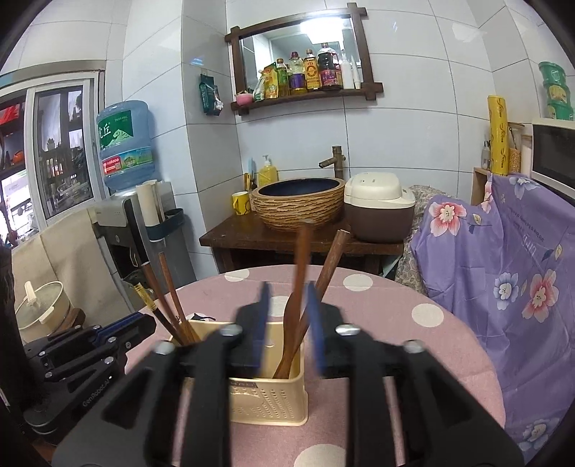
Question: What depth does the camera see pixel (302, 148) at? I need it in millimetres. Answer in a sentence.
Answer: Looking through the camera, pixel (302, 148) is about 1068 millimetres away.

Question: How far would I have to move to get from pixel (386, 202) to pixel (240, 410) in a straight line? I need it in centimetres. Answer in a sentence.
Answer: In the real scene, pixel (386, 202) and pixel (240, 410) are separated by 59.3 centimetres, point to point.

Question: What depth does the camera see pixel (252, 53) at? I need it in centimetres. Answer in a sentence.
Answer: The z-distance from the camera to pixel (252, 53) is 91.9 centimetres.

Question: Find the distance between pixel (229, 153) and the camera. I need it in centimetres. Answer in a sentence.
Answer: Seen from the camera, pixel (229, 153) lies at a depth of 108.3 centimetres.

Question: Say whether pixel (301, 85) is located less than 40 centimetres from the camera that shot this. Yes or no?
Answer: no

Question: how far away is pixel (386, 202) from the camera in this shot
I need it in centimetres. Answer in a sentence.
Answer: Looking through the camera, pixel (386, 202) is about 58.1 centimetres away.

